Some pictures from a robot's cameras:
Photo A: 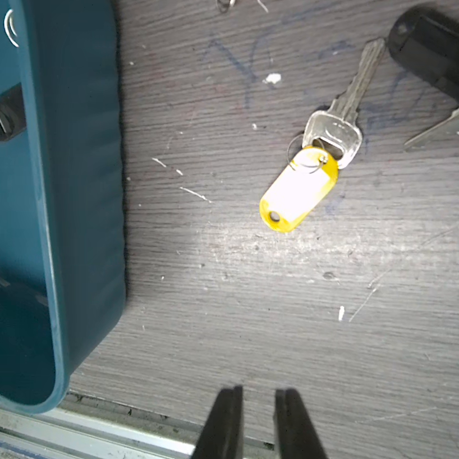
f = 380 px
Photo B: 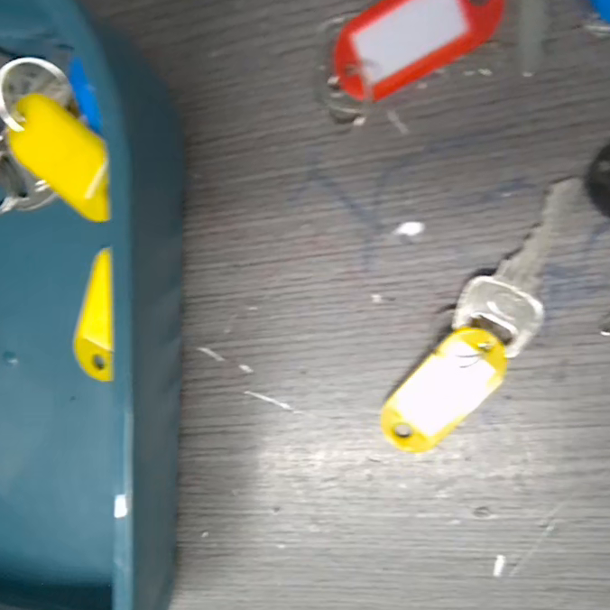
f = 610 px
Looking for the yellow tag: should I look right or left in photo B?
right

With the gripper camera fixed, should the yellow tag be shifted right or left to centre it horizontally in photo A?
left

